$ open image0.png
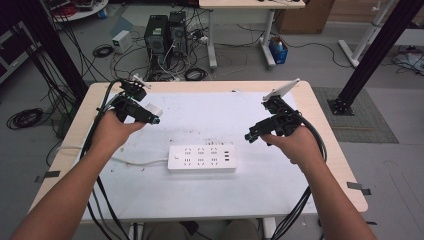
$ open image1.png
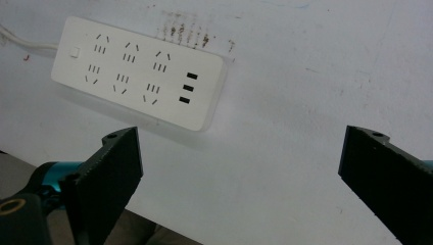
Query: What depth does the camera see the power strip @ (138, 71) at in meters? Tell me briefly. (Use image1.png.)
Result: Maybe 0.258 metres.
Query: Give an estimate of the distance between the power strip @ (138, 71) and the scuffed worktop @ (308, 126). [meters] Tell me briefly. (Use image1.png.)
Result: Roughly 0.203 metres in a straight line.
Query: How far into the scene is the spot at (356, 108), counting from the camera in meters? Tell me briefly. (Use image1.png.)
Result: Approximately 0.236 metres.
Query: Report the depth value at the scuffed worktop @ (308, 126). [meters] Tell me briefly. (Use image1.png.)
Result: 0.246 metres.
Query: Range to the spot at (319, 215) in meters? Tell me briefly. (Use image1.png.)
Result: Around 0.243 metres.
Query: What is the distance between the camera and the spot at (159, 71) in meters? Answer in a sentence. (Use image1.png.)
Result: It's roughly 0.253 metres from the lens.
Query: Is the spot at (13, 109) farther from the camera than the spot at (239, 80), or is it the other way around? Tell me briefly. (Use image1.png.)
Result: The spot at (13, 109), by depth.
